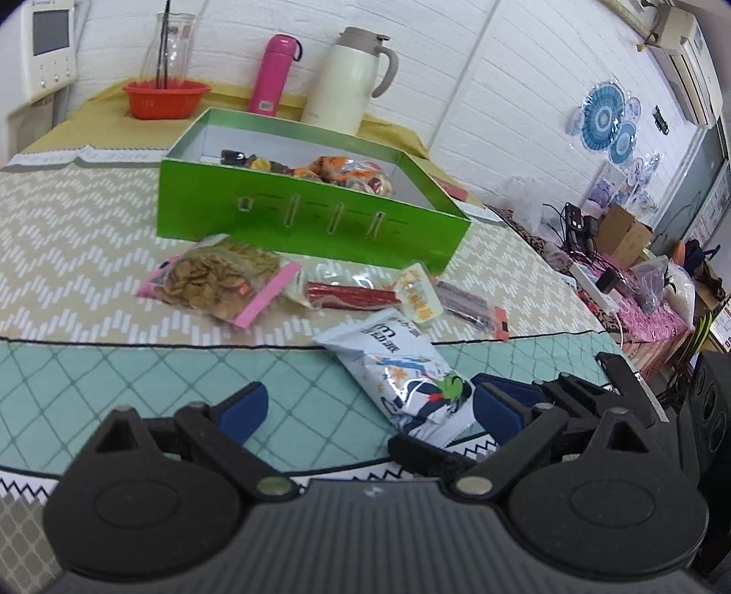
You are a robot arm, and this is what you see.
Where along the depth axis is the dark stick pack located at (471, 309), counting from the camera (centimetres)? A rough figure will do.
31
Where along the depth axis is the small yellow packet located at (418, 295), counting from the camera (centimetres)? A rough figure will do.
28
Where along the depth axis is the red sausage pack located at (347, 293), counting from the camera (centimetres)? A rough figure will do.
26
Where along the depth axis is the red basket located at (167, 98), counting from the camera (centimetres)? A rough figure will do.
42
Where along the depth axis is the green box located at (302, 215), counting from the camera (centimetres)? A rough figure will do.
26
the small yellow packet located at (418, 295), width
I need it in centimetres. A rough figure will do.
3
